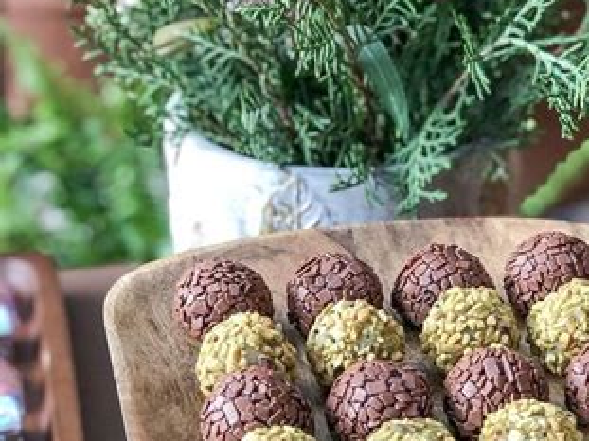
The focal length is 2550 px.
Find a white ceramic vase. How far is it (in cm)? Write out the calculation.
Position in the image: (256, 195)
Edge pixels: (169, 188), (394, 207)
Apparent size = √((394 − 169)² + (207 − 188)²) = 226 px
True size ≈ 7.7 cm
Depth = focal length × true size / apparent size = 2550 × 7.7 / 226 = 86.9 cm
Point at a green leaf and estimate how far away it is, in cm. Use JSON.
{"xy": [578, 165], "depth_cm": 94.6}
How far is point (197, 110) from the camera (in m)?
0.883
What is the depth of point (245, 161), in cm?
86.2
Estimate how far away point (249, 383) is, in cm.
73.4
